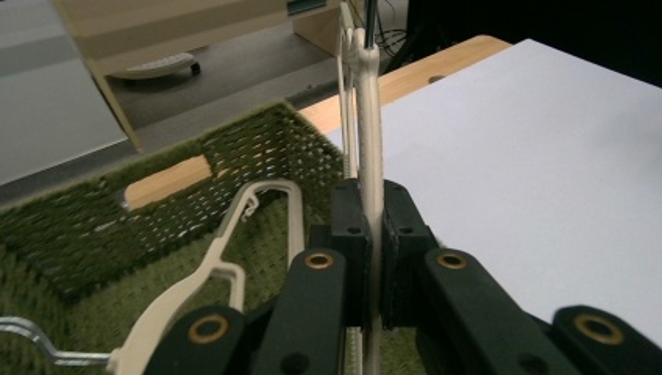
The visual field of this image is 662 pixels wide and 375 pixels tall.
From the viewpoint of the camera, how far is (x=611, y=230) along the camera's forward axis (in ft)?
1.218

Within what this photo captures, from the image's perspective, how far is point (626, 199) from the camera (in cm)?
40.3

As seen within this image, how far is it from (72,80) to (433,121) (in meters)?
1.186

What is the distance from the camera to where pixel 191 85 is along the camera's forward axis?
1.725 m

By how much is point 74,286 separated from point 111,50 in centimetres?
115.2

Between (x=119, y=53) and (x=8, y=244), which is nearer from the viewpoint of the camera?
(x=8, y=244)

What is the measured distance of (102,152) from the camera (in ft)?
4.236

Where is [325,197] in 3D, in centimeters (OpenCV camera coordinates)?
(-0.6, 1.0, 34.3)

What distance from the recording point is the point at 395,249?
7.9 centimetres

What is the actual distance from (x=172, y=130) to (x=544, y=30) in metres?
1.471

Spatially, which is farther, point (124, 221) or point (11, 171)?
point (11, 171)

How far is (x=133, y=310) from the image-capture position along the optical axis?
308 millimetres

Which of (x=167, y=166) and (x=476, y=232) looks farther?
(x=476, y=232)

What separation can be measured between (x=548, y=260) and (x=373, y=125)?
0.348m

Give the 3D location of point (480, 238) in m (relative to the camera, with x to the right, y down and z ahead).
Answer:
(0.161, 0.055, 0.366)

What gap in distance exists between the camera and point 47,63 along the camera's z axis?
1035 millimetres

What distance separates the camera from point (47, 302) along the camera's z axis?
0.275 m

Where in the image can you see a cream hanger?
(369, 124)
